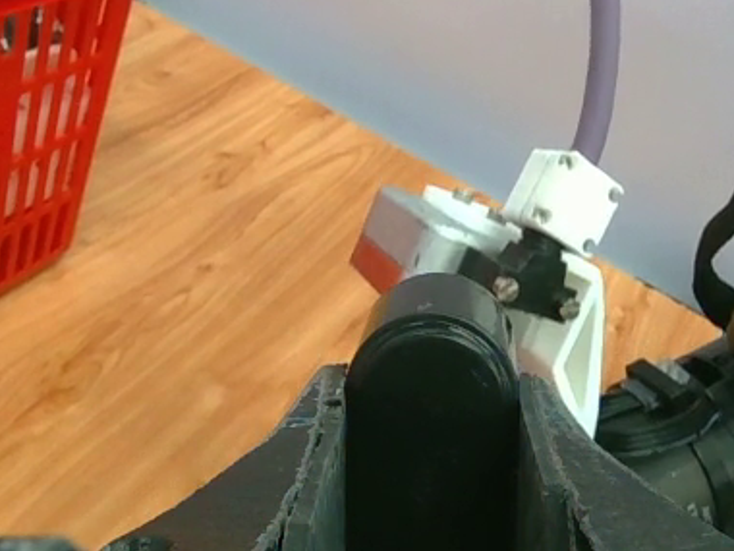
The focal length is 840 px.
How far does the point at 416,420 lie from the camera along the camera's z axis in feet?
0.41

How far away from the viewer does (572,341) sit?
19.5 cm

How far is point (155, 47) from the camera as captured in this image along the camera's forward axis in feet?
2.67

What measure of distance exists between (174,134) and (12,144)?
27.3cm

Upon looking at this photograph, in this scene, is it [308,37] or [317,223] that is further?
[308,37]

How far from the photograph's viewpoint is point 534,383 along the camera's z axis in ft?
0.44

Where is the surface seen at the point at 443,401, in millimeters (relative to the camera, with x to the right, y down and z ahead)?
(11, 19, 122)

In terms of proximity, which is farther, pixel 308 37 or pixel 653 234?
pixel 308 37

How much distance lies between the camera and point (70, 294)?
563 mm

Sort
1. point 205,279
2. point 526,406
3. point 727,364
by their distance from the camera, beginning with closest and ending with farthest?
point 526,406, point 727,364, point 205,279

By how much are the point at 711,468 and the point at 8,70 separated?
1.192 ft

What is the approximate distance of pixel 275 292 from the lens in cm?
61.1

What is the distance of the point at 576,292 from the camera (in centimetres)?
18.9

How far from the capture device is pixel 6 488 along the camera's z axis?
17.84 inches

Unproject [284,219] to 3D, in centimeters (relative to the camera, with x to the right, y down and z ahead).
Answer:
(-6.4, -4.4, 67.8)

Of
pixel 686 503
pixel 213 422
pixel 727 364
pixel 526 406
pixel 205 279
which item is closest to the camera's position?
pixel 526 406

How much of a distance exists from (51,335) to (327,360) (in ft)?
0.57

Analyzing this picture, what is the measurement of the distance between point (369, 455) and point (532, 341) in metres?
0.08

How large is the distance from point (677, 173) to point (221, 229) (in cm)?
40.9

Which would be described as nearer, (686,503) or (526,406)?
(526,406)

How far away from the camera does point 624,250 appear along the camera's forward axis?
0.81m

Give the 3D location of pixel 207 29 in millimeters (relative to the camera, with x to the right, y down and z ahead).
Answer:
(-168, -262, 916)

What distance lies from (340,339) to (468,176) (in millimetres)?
318
